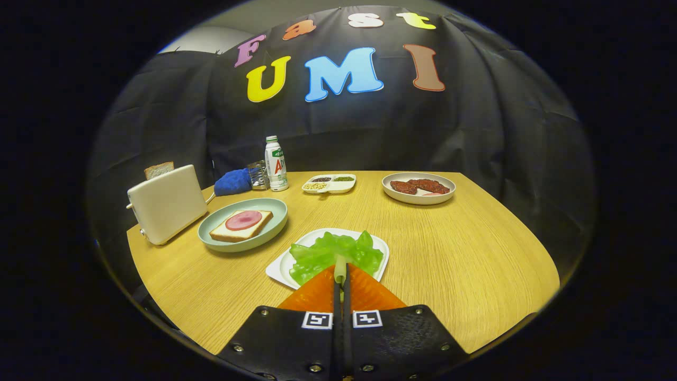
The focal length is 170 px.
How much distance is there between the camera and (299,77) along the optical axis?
2.333 ft

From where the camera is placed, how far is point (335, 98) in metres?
0.704

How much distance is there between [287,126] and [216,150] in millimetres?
654

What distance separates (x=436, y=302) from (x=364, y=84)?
0.865 metres

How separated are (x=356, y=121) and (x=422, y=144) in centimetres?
30.7

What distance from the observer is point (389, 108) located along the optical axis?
2.124 feet

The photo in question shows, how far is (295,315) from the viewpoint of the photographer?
0.061 meters

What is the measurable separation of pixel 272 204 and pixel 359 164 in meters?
0.469

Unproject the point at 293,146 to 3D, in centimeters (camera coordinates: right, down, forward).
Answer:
(-23.0, -25.7, 83.7)

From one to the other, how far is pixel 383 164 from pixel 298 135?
0.440 meters

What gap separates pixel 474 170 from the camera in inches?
22.82

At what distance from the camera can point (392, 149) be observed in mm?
686

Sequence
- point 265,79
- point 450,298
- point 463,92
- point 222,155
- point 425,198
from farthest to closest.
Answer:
point 222,155 → point 265,79 → point 463,92 → point 425,198 → point 450,298

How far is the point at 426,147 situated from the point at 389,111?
0.767 feet

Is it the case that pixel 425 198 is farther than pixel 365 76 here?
No

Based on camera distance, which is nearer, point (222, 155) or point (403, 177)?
point (403, 177)

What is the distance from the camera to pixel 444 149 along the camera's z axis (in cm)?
62.1

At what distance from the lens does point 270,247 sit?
265 millimetres

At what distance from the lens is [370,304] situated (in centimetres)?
7.9

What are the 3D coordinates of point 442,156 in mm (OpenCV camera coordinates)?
(439, -173, 630)

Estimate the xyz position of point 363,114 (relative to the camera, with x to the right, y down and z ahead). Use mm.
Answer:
(107, -385, 688)

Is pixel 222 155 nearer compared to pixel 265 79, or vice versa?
pixel 265 79

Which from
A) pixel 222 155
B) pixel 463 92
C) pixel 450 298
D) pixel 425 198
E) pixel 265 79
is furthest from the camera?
pixel 222 155
